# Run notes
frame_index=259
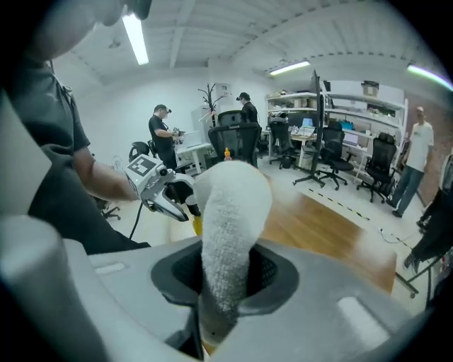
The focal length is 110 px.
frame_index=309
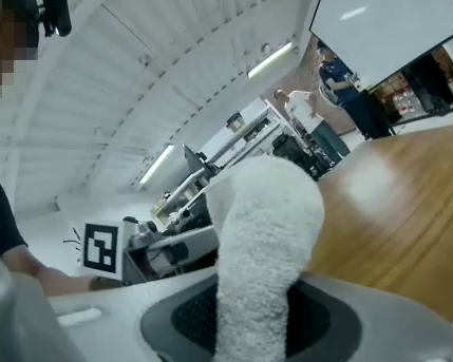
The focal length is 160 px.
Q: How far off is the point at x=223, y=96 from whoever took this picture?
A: 3.61 m.
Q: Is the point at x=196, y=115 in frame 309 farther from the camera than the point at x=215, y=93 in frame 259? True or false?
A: True.
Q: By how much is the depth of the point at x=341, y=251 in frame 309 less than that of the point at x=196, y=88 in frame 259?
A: 1.85 m.
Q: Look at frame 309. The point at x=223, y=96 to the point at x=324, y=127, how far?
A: 2.46 m.
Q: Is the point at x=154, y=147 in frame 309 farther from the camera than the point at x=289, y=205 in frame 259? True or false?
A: True.
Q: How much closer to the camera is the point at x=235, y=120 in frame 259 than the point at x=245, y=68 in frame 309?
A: 2.36 m.
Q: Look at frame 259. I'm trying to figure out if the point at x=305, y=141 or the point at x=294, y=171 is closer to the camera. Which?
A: The point at x=305, y=141.
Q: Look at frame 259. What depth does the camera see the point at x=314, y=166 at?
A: 1.60 m.
